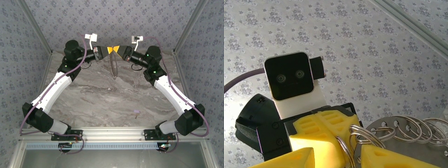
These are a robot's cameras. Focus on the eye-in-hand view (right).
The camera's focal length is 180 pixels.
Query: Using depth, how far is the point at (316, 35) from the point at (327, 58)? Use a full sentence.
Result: distance from the point at (316, 35) to the point at (327, 58) is roughly 0.097 m
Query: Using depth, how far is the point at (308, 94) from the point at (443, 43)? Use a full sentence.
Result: distance from the point at (308, 94) to the point at (443, 43) is roughly 0.747 m
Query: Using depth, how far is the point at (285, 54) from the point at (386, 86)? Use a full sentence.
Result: distance from the point at (285, 54) to the point at (386, 86) is roughly 0.627 m
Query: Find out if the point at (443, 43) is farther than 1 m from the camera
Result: no
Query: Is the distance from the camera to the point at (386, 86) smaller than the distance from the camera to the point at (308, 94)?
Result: no
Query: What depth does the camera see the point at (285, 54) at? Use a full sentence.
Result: The depth at the point at (285, 54) is 0.175 m.
